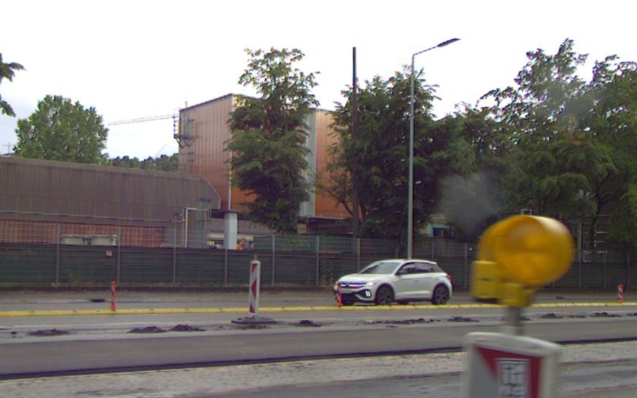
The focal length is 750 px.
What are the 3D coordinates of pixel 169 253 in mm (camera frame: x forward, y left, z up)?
(29769, 5963, -2076)

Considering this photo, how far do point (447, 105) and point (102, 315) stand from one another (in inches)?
1196

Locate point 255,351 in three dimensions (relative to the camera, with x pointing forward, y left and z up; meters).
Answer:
(10.77, 0.90, -2.11)

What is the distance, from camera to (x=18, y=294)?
21.5m

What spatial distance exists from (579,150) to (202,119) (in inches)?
1060

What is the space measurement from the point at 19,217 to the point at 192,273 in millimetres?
14738

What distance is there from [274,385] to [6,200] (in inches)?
1611

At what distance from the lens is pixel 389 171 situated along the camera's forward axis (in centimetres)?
4069

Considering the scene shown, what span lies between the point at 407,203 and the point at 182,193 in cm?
2094

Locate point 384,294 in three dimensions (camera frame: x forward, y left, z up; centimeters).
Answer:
(2463, -200, -292)

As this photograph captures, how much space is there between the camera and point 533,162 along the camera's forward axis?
4619cm

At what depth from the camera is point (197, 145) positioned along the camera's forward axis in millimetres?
59510

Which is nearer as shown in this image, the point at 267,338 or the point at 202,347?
the point at 202,347

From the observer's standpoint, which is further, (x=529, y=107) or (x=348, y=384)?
(x=529, y=107)

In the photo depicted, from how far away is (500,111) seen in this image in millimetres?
50746

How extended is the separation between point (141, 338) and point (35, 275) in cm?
1666

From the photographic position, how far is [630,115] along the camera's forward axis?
154ft

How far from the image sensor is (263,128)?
117ft

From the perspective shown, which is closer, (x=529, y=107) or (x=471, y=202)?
(x=471, y=202)

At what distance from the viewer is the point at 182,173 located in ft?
176

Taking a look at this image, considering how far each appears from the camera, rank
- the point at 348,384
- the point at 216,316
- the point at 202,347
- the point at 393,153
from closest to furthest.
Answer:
the point at 348,384 < the point at 202,347 < the point at 216,316 < the point at 393,153

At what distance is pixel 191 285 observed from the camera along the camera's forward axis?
30123mm

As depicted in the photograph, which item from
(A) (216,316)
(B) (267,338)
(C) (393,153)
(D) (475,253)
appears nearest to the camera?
(B) (267,338)
